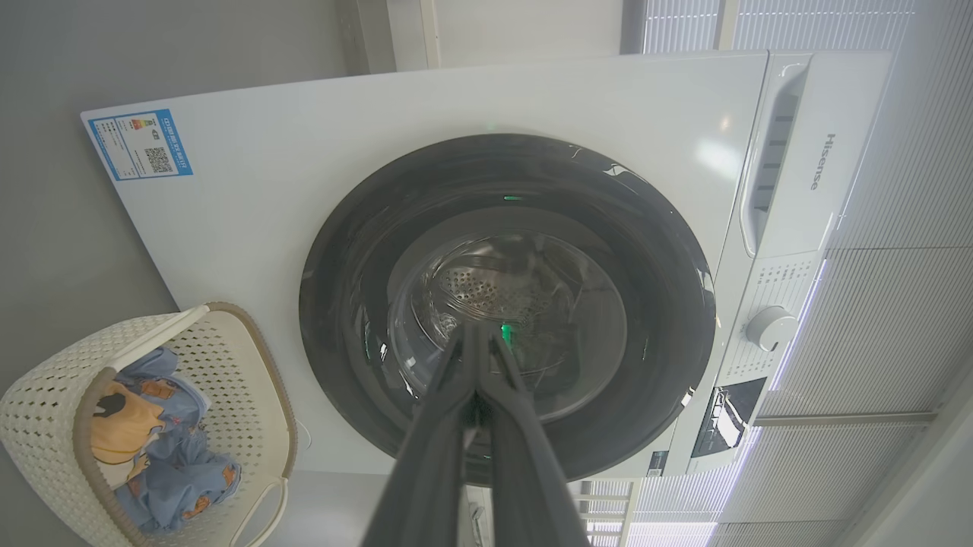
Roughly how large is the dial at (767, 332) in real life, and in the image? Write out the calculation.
Real size: about 5.6 cm
Endpoints: (757, 347), (785, 309)
Apparent size = sqrt((785 - 757)^2 + (347 - 309)^2) = 47 px
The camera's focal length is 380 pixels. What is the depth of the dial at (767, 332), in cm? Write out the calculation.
Depth = focal length * real size / apparent size = 380 * 5.6 / 47 = 45.3 cm
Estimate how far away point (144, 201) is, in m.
0.41
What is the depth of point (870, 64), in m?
0.33
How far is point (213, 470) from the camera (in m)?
0.47
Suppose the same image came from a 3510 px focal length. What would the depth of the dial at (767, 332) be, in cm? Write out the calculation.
Depth = focal length * real size / apparent size = 3510 * 5.6 / 47 = 418.2 cm
